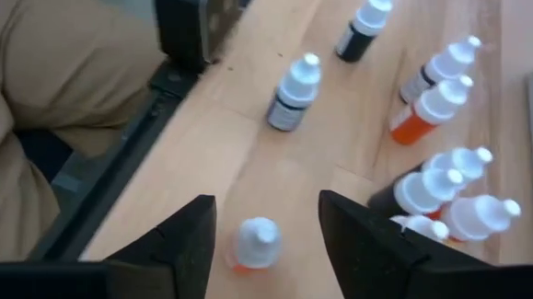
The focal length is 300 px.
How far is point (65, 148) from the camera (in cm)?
54.7
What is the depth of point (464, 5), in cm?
24.5
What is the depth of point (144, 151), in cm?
15.2
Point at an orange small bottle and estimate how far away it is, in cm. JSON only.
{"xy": [432, 110], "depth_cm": 14.8}
